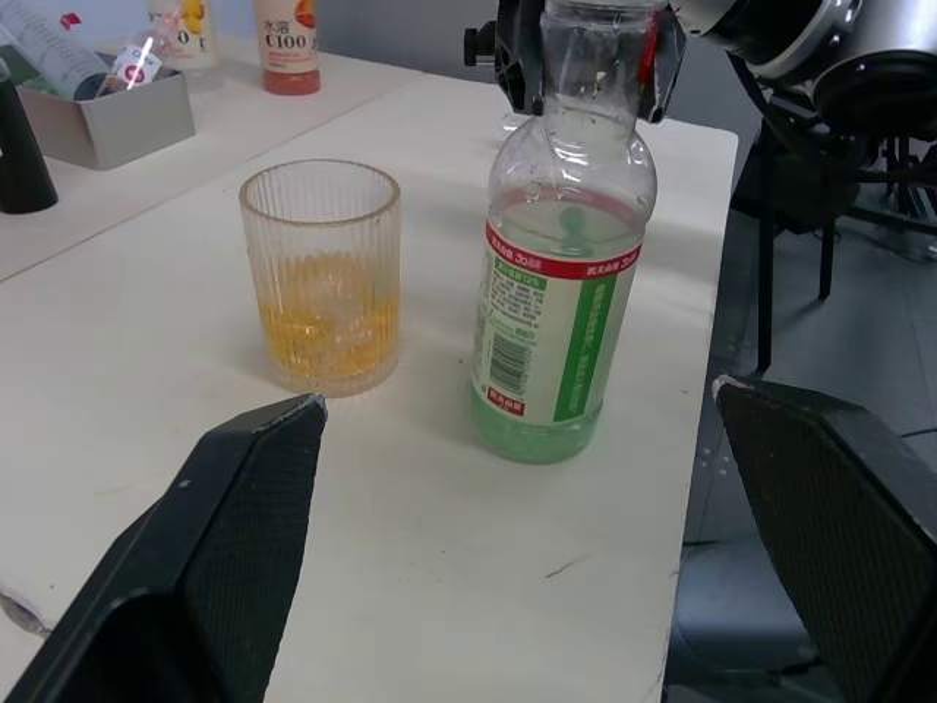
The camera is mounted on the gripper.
A gripper closing on the yellow liquid needs an opening of about 0.06 m.
